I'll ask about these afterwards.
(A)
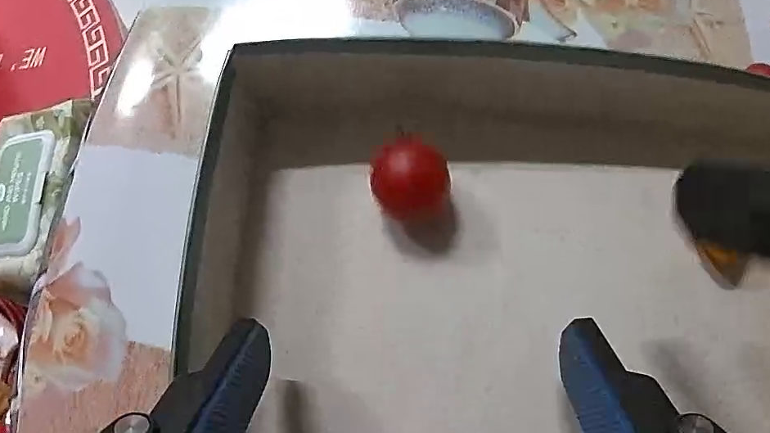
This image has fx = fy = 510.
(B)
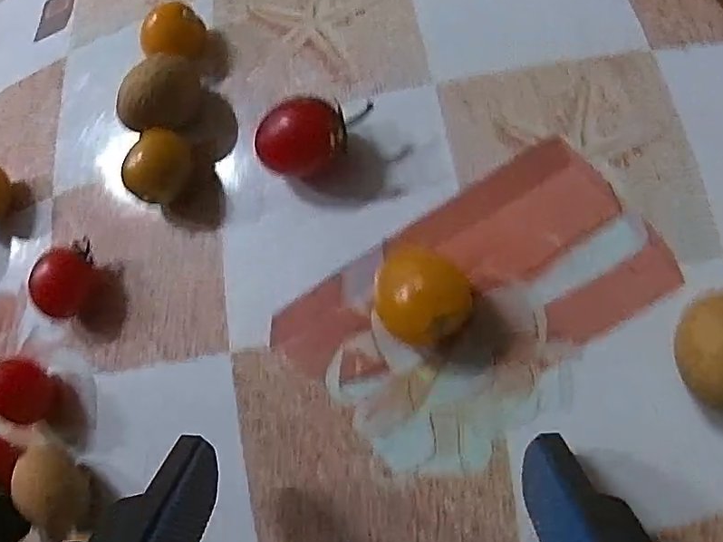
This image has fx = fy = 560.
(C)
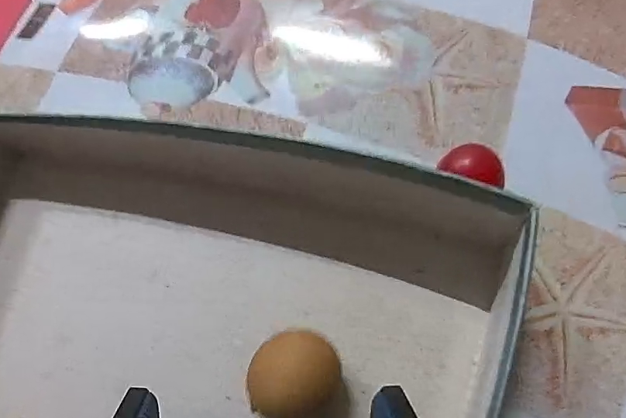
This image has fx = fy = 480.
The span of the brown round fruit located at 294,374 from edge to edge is 2.5 cm.
